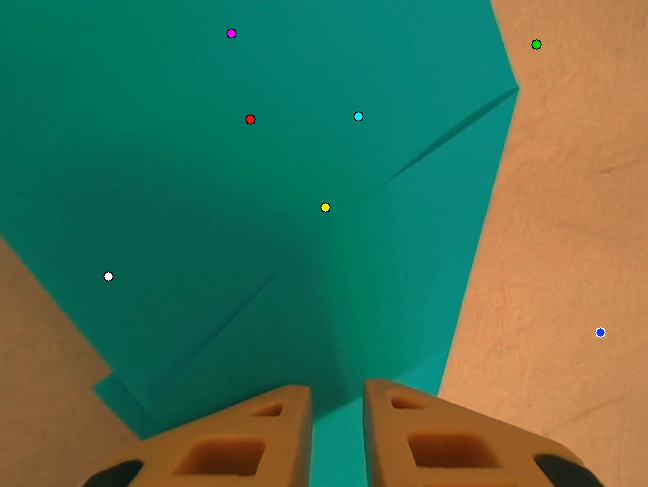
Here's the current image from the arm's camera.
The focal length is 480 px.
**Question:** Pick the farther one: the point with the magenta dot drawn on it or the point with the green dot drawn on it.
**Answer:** That's the point with the green dot drawn on it.

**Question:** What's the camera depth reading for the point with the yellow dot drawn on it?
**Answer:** 8.9 cm or so.

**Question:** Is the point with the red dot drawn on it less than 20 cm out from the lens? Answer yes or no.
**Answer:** Yes.

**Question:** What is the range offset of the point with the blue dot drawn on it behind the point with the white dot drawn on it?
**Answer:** Roughly 5.5 cm.

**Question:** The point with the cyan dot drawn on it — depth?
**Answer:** Roughly 8.8 cm from the viewpoint.

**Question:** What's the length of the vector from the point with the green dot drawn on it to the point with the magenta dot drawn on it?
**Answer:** roughly 6.9 cm

